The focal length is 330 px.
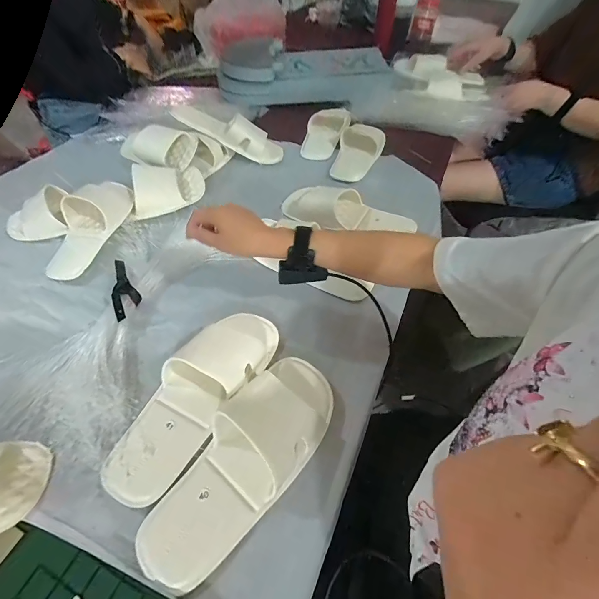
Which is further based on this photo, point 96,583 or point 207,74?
point 207,74

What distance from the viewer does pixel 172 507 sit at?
0.357 meters

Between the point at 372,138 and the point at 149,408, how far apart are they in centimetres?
80.3

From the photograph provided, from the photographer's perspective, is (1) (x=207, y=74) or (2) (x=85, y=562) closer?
(2) (x=85, y=562)

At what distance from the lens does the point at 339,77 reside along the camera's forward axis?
1.023 metres

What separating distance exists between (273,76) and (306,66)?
0.229m

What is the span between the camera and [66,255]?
600 millimetres

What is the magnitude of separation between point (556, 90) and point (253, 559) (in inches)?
47.74

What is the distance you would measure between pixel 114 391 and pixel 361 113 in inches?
42.17

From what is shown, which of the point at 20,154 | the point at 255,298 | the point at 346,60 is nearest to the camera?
the point at 255,298

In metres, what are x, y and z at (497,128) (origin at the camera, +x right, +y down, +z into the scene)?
(0.521, -0.449, 0.856)

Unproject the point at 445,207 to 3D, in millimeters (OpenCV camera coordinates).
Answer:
(486, -304, 1081)

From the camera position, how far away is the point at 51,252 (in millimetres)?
610

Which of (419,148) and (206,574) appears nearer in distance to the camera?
(206,574)

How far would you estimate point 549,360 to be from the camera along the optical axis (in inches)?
8.86

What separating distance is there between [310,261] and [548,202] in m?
0.999

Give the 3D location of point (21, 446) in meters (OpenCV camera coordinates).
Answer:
(-0.337, 0.178, 0.394)

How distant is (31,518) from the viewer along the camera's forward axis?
359 millimetres

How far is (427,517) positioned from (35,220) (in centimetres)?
82.5

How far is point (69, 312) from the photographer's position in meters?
0.535

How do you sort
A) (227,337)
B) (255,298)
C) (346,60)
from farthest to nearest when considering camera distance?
(346,60)
(255,298)
(227,337)

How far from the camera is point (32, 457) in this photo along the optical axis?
389 millimetres

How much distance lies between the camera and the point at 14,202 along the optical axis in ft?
2.261
